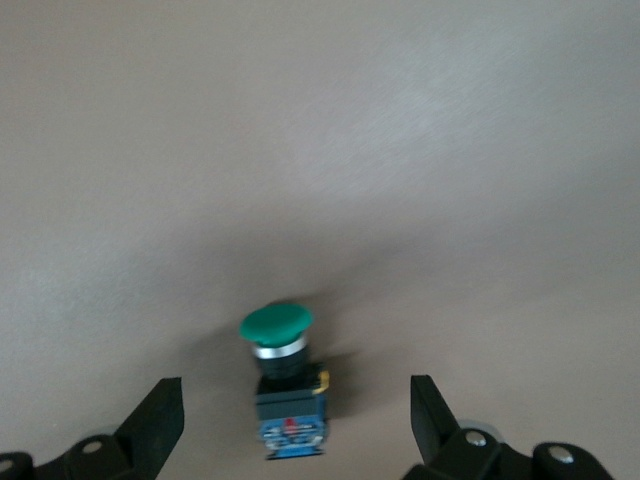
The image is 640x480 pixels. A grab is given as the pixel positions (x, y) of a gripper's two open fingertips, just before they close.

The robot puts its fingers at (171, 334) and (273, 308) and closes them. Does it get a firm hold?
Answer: No

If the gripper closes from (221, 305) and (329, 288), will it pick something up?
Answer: No

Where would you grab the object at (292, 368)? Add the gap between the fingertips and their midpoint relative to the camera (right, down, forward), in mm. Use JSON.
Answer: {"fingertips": [[241, 386], [346, 367]], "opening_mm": 62, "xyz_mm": [-17, 78, 221]}

